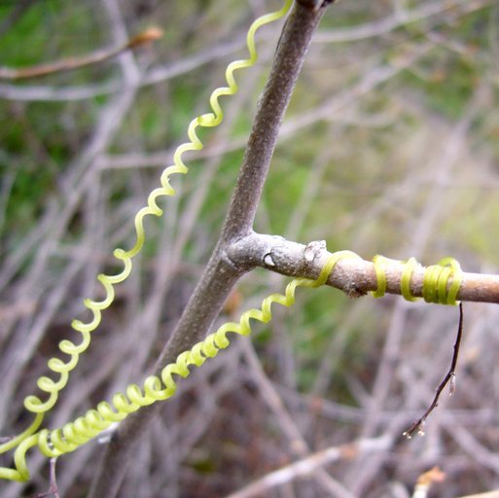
Query: What's the overall length of the small dead twig at (x=443, y=384)?
Result: It measures roughly 23 millimeters.
Query: Give me the longest visible dimension of the spiral tendril coil at (x=167, y=376).
Result: Maybe 66 millimeters.
Query: Measure longest side of the tendril spring coil at (x=432, y=280).
Result: Looks like 12 millimeters.
Query: Set the gripper width for the spiral tendril coil at (x=167, y=376): how wide is it?
Result: 4 millimeters, roughly.
Query: Along the viewing direction, how far away is the spiral tendril coil at (x=167, y=376)?
Result: Approximately 135 millimeters.
